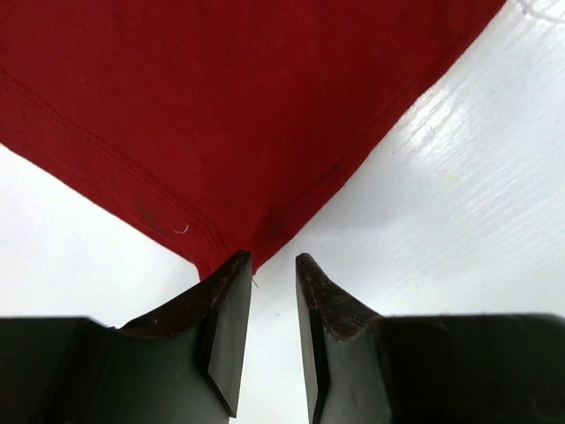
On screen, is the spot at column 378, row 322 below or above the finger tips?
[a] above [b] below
[b] below
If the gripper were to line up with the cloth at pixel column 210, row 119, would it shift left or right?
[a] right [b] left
[b] left
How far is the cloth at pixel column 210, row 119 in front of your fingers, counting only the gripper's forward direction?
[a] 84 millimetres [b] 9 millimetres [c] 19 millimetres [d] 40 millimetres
[d] 40 millimetres
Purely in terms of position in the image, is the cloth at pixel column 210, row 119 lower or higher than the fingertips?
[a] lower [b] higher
[b] higher
